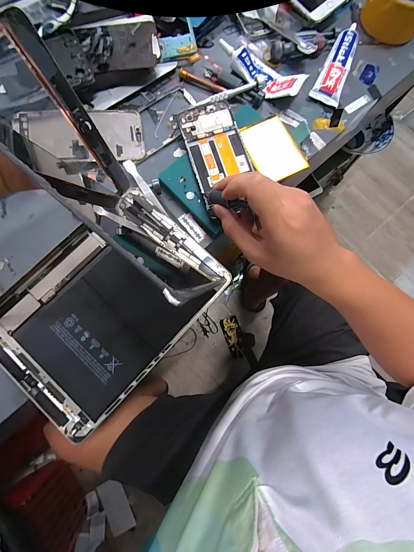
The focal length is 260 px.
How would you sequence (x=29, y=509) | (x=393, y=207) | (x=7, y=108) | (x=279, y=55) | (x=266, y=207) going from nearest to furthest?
(x=266, y=207)
(x=7, y=108)
(x=279, y=55)
(x=29, y=509)
(x=393, y=207)

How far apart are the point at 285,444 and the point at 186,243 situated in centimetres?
23.6

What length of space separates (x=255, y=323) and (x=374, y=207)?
761mm

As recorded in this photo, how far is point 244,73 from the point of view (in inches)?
14.36

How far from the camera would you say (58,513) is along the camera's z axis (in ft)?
2.291

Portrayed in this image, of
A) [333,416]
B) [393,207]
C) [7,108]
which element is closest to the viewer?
[333,416]

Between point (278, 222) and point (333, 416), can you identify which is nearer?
point (278, 222)

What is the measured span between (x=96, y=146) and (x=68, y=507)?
985 millimetres

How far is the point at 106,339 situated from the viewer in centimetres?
28.3

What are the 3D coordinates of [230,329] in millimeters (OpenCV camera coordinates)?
(93, 210, 1008)

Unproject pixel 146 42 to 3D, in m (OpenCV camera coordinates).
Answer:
(-0.080, -0.313, 0.343)

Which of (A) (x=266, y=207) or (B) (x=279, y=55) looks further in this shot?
(B) (x=279, y=55)

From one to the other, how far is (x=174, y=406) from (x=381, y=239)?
1087mm

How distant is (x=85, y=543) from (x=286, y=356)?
3.070 feet

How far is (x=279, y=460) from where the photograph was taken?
0.784 ft

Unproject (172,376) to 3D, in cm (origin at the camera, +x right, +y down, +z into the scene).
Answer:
(-12.9, 37.5, 95.7)

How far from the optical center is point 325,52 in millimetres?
390

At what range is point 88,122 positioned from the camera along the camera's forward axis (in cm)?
23.8

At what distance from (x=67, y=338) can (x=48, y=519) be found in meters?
0.722

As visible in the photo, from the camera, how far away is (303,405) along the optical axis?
0.297 meters

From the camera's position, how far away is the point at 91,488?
87.0 cm

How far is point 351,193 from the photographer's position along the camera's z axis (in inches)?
45.21

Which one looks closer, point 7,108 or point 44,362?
point 44,362
